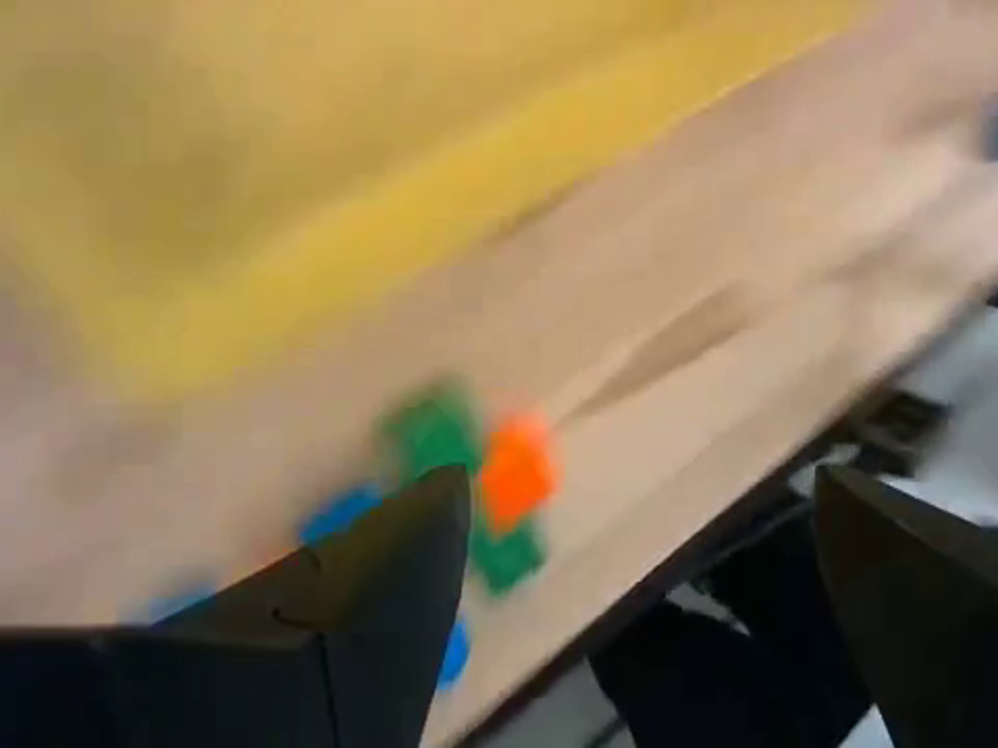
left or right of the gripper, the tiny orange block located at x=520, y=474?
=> Pretty sure it's left.
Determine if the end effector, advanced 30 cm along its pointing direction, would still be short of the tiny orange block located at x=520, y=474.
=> No.
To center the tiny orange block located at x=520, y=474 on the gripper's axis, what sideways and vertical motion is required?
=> Shift 3.8 cm left and 7.7 cm down.
